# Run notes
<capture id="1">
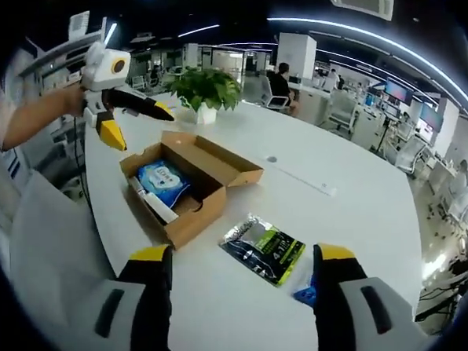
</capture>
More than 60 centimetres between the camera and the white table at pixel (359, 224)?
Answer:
nope
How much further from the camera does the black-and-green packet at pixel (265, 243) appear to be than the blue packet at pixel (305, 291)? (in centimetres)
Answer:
11.3 centimetres
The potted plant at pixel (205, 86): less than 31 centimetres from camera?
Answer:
nope
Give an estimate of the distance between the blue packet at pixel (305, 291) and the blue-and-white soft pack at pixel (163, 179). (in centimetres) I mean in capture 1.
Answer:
43.4 centimetres
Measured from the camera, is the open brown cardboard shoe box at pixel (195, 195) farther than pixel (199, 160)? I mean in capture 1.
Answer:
nope
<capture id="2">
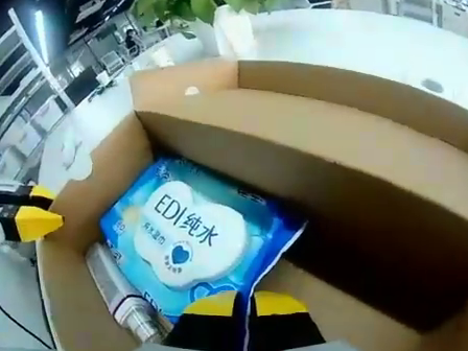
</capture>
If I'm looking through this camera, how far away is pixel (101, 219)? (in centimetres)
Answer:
19.2 centimetres
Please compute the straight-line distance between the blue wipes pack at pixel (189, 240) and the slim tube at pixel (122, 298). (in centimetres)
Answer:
7.5 centimetres
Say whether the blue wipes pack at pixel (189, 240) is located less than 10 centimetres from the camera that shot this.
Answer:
nope
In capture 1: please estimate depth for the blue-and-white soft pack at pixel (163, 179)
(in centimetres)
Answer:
43.8 centimetres
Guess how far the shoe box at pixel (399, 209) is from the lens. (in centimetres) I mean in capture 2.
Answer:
6.7 centimetres
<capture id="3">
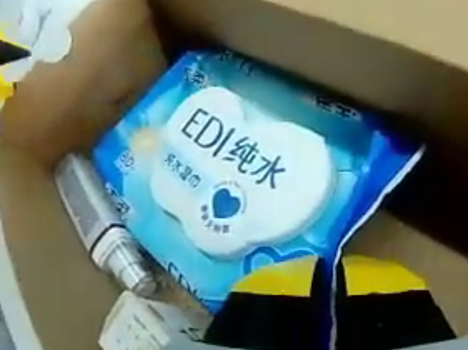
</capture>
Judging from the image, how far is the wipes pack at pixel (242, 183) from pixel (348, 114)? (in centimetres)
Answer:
5.5 centimetres
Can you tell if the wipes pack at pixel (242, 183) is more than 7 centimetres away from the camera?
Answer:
yep
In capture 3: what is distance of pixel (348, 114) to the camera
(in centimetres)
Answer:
13.6 centimetres
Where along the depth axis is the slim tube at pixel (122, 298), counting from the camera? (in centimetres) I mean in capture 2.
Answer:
13.5 centimetres
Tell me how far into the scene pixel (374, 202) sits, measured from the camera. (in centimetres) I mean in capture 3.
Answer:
11.3 centimetres
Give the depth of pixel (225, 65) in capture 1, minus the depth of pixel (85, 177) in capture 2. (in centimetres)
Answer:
508.5 centimetres
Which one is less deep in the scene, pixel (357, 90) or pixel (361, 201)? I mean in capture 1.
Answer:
pixel (361, 201)
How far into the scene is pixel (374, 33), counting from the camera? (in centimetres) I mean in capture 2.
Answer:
37.6 centimetres
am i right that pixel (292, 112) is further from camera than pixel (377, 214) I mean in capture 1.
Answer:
yep
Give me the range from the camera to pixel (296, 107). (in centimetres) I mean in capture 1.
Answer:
276.8 centimetres
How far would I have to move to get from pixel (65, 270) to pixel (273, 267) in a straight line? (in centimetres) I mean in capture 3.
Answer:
11.5 centimetres
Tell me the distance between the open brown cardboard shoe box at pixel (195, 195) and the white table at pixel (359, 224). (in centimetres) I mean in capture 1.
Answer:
47.9 centimetres
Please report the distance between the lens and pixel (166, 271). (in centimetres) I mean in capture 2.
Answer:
13.9 centimetres
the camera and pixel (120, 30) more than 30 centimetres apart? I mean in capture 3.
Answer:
nope
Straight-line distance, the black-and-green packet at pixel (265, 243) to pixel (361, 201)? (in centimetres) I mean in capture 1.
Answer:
38.0 centimetres
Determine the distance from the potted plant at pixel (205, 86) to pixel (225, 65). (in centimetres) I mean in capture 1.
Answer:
591.7 centimetres
